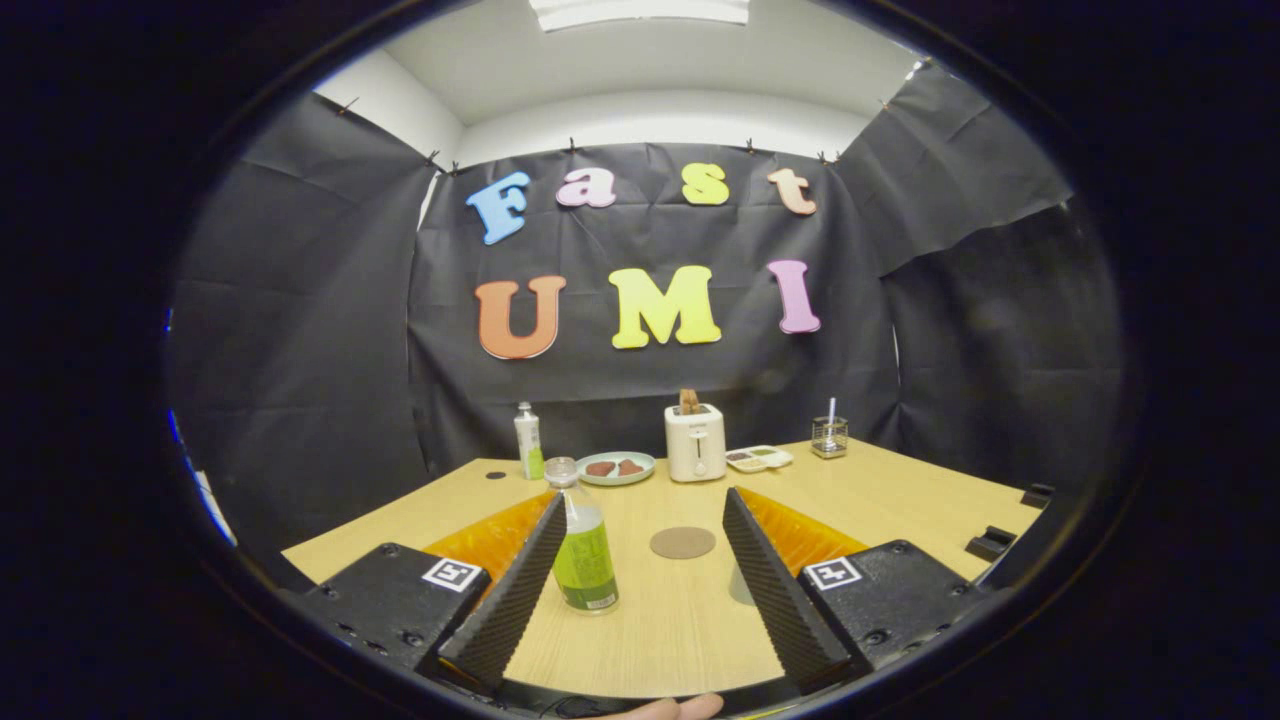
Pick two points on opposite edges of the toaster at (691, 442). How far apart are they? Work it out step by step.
Real span ≈ 12.3 cm
Edge pixels: (667, 445), (724, 440)
Span in the image = √((724 − 667)² + (445 − 440)²) = 57 px
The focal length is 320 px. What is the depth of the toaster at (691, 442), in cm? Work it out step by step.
Distance = focal length × real span ÷ span in the image = 320 × 12.3 ÷ 57 = 69.1 cm
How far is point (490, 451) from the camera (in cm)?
92.3
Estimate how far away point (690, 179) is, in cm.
106.0
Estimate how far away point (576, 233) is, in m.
1.025
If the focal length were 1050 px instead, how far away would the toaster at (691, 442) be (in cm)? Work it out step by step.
Distance = focal length × real span ÷ span in the image = 1050 × 12.3 ÷ 57 = 226.6 cm
